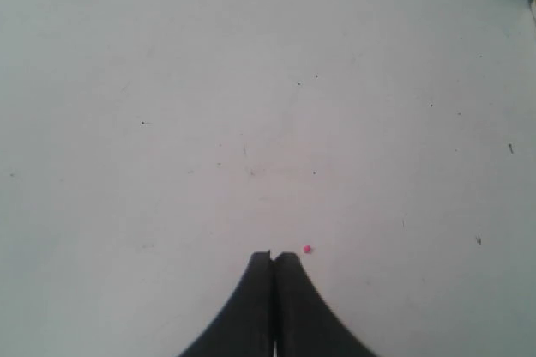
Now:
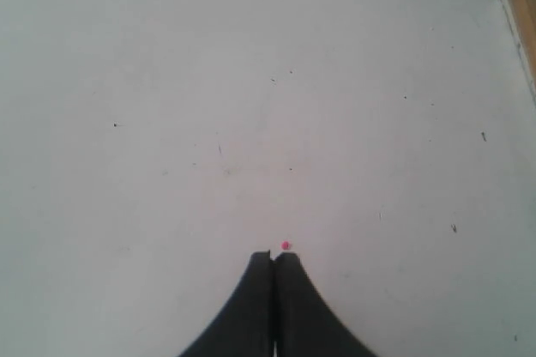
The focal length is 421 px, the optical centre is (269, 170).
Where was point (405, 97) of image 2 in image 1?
[430, 105]
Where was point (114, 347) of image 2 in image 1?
[134, 339]
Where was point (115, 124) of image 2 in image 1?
[142, 122]
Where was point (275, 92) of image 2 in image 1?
[299, 96]
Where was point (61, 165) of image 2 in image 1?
[89, 159]
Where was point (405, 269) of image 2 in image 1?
[424, 278]
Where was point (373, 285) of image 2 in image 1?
[391, 292]
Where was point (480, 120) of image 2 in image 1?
[506, 131]
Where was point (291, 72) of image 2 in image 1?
[315, 77]
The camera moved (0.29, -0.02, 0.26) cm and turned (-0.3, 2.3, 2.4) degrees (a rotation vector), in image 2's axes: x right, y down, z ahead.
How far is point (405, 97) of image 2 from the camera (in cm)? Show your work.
Same point in image 1: (430, 105)
Lens distortion: small
Corrected for the turn = (430, 105) rotated by (0.3, -2.3, -2.4) degrees = (408, 97)
Parallax in x = 408 − 405 = 3 px, too small to triangulate
Depth ≈ 28.1 cm
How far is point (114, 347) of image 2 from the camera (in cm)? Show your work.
Same point in image 1: (134, 339)
Lens distortion: small
Corrected for the turn = (134, 339) rotated by (0.3, -2.3, -2.4) degrees = (123, 345)
Parallax in x = 123 − 114 = 9 px, too small to triangulate
Depth ≈ 17.8 cm
